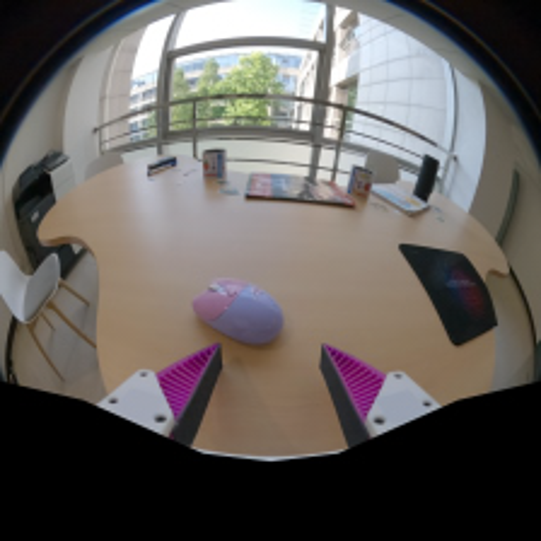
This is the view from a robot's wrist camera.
Operator: Is the separation between pixel [291, 435] and the camera under 2 inches? Return a boolean.
Robot: false
Operator: How far apart, point to point, are pixel [119, 146] and pixel [291, 435]?
Robot: 107.1 inches
Operator: depth check: pixel [317, 346] vs pixel [119, 146], which is farther
Robot: pixel [119, 146]
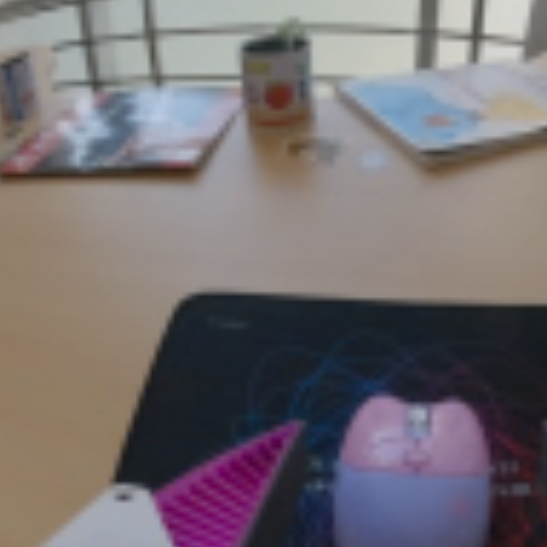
Operator: Is the separation between pixel [405, 388] and the camera under 20 inches? Return a boolean.
Robot: true
Operator: How far apart, point to point, are pixel [405, 388] and pixel [411, 146]?
Robot: 10.0 inches
Operator: depth check: pixel [411, 146] vs pixel [503, 215], which is farther
Robot: pixel [411, 146]
